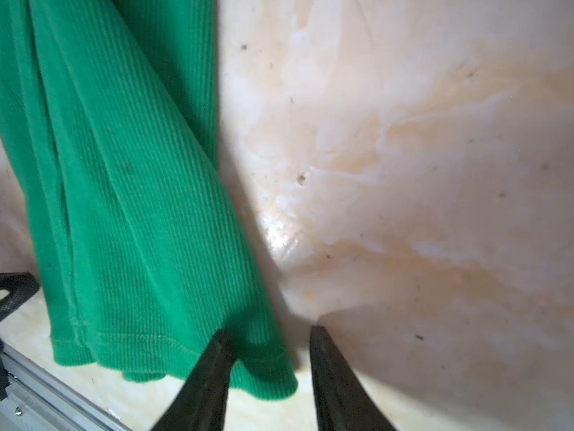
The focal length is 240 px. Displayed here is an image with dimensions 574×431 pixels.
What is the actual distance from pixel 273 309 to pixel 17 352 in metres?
0.30

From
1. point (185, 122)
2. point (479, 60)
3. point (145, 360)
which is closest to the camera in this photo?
point (479, 60)

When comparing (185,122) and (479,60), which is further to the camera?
(185,122)

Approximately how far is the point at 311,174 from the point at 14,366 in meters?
0.36

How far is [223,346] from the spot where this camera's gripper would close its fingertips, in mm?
20

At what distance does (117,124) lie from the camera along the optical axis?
7.9 centimetres

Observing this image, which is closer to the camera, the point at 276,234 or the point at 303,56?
the point at 303,56

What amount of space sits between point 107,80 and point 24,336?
26.4 cm

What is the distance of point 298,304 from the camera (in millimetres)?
97

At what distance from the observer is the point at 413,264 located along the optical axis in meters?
0.08

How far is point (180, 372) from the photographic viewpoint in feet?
0.38

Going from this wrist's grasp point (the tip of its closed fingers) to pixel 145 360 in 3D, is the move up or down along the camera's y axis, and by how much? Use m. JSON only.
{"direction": "down", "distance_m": 0.018}

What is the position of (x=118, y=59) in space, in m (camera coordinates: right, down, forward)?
(-0.055, -0.048, 0.074)

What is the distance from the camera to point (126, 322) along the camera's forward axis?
4.36 inches

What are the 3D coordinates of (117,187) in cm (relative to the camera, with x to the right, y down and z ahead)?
(-6.4, -1.0, 8.7)

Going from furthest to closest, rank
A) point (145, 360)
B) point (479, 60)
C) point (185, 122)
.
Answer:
point (145, 360) > point (185, 122) > point (479, 60)

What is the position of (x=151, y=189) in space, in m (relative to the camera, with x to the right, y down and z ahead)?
(-0.050, -0.009, 0.085)

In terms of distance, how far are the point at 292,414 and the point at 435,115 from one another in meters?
0.13

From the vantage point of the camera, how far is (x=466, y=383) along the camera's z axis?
3.33 inches

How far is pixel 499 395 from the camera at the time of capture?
0.08 meters

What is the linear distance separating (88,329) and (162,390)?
0.205 ft

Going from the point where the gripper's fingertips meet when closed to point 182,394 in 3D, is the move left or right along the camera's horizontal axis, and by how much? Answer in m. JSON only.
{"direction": "left", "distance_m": 0.020}

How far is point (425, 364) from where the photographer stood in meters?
0.09

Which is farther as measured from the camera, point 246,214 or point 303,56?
point 246,214

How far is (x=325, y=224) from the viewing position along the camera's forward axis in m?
0.08

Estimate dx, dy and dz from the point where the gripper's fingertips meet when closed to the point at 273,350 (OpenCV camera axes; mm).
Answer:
(2, 2, 3)

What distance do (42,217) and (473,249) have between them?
195 mm
